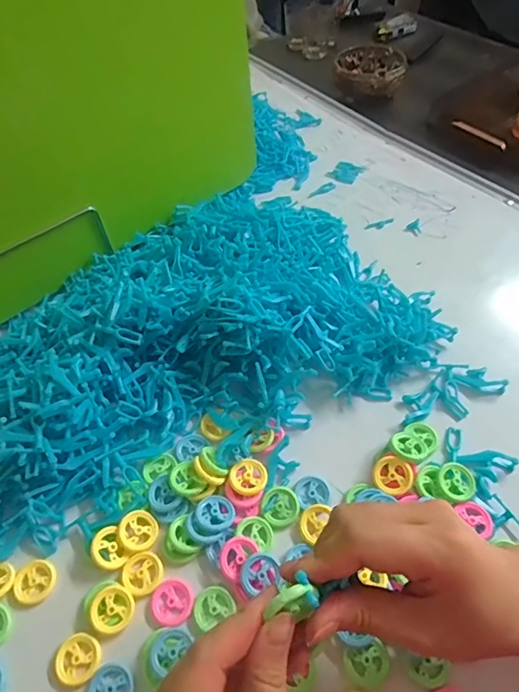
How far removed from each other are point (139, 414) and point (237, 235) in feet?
0.739

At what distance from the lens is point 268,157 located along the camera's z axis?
63.2 centimetres

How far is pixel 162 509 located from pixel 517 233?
483 millimetres

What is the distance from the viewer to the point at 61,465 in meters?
0.370

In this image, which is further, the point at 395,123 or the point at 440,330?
the point at 395,123

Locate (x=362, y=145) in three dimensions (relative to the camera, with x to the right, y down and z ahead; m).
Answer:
(0.146, -0.283, 0.671)

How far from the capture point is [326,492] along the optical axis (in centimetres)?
37.5

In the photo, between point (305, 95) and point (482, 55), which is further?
point (482, 55)

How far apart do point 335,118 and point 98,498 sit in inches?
24.51

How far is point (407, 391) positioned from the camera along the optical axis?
431 mm

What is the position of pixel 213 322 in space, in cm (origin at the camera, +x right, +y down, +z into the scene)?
(-3.9, -2.0, 40.7)

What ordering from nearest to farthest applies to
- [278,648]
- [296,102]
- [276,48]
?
[278,648] → [296,102] → [276,48]

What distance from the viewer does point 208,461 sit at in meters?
0.379

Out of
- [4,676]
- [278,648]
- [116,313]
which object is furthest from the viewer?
[116,313]

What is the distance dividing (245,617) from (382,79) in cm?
95.9

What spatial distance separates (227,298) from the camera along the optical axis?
1.325ft

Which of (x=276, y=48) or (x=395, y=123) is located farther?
(x=276, y=48)

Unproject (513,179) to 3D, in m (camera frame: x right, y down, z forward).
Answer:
(0.430, -0.283, 0.804)

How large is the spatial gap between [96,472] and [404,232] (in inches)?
16.53

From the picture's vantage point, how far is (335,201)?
595mm

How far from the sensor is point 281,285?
0.441 metres

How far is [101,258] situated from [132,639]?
35.4cm

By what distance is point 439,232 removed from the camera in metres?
0.551
